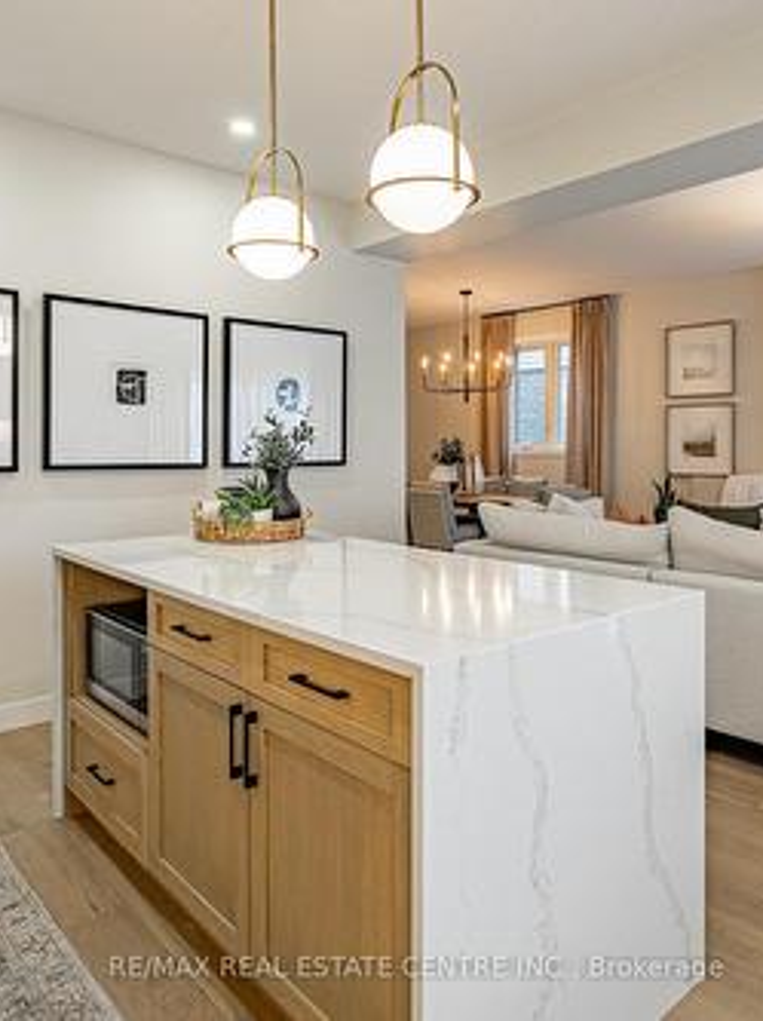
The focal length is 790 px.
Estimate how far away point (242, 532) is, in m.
2.66
